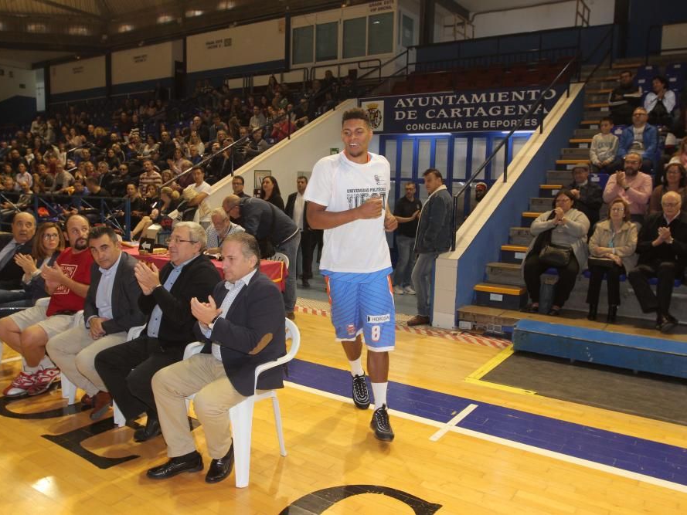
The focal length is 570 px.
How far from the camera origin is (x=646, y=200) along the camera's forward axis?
660 cm

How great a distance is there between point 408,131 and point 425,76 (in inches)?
95.4

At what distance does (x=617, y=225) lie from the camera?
6.12 m

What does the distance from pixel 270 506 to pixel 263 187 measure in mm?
5039

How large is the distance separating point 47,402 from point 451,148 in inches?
369

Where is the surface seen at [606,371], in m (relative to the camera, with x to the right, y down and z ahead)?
(2.33, 1.01, 5.09)

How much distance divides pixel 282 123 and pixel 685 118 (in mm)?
7623

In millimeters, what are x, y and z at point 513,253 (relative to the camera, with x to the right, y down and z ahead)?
(2122, -49, 7155)

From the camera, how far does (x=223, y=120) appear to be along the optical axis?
15.5m

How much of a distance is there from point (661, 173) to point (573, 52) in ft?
25.0

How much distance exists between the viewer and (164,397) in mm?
3071

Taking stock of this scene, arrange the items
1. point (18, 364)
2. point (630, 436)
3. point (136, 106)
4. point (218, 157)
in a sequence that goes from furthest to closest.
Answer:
1. point (136, 106)
2. point (218, 157)
3. point (18, 364)
4. point (630, 436)

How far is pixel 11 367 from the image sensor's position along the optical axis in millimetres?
4842

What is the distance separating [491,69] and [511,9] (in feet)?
14.6

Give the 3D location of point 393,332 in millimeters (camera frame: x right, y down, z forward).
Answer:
(315, 470, 3599)

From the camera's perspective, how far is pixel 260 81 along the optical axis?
17861 millimetres

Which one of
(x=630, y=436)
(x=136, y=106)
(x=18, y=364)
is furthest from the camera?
(x=136, y=106)

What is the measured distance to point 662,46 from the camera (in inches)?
508

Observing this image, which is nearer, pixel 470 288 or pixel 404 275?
pixel 470 288

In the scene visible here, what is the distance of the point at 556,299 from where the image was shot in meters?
6.29

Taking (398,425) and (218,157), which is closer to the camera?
(398,425)

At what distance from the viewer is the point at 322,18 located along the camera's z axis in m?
16.7
